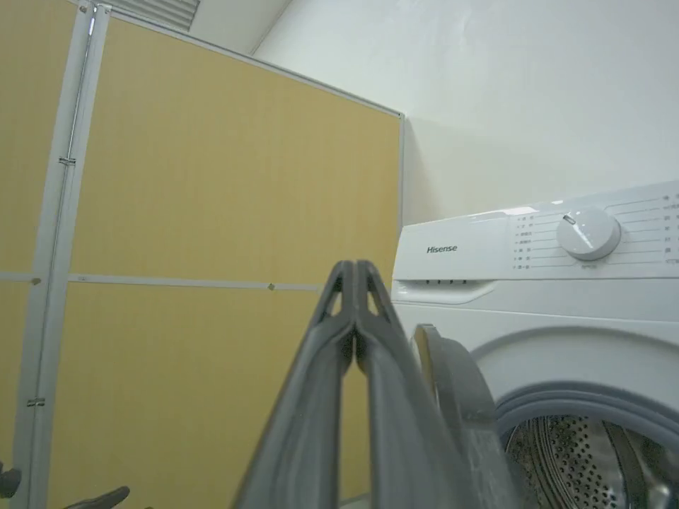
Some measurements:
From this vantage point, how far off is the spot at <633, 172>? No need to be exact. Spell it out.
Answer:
seventy-six centimetres
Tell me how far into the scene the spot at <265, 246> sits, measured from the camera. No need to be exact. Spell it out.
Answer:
one hundred five centimetres
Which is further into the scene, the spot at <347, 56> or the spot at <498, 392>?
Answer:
the spot at <347, 56>
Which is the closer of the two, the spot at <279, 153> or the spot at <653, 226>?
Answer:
the spot at <653, 226>
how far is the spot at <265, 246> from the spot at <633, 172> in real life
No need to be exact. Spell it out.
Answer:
ninety-five centimetres
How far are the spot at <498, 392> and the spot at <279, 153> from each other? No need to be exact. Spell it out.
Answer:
ninety centimetres
